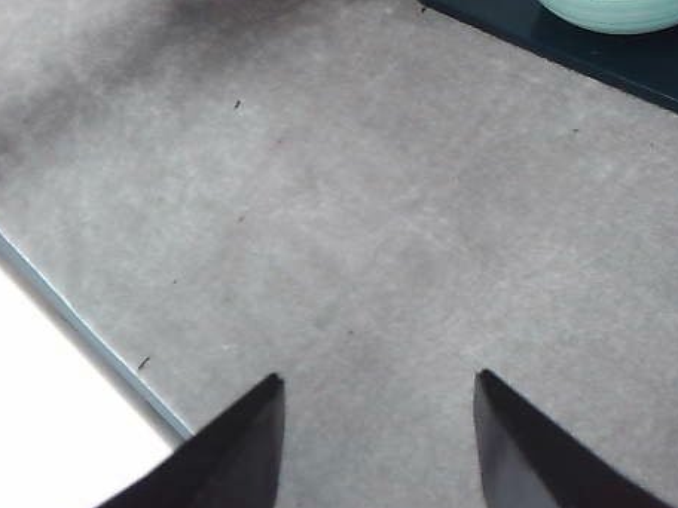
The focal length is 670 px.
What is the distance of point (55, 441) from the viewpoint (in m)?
0.36

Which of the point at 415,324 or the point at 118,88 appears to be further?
the point at 118,88

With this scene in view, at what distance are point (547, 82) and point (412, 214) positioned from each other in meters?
0.09

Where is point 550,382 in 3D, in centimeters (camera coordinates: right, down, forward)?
(8.8, 5.4, 27.6)

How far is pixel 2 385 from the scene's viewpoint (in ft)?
1.29

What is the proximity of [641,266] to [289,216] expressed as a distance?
0.17 m

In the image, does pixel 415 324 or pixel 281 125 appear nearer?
pixel 415 324

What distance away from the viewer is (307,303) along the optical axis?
33.4 cm

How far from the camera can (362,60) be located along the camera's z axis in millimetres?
375

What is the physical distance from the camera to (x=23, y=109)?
478mm

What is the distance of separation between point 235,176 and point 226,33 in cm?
10.5

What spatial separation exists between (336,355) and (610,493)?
0.24 m

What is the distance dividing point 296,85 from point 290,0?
0.06 meters

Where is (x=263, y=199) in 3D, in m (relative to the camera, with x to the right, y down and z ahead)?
(-0.041, -0.030, 0.368)

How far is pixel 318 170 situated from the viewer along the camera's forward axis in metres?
0.36

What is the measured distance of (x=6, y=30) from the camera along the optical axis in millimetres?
520

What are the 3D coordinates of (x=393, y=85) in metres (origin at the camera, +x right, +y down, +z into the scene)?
(0.029, -0.092, 0.361)

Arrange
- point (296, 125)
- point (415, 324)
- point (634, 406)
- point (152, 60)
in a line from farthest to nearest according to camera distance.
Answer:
1. point (152, 60)
2. point (296, 125)
3. point (415, 324)
4. point (634, 406)

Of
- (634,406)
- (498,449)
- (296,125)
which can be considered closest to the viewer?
(498,449)

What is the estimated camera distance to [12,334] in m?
0.41

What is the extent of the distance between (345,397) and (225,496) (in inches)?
8.79

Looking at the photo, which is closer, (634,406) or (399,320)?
(634,406)

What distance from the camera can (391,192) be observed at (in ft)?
1.10
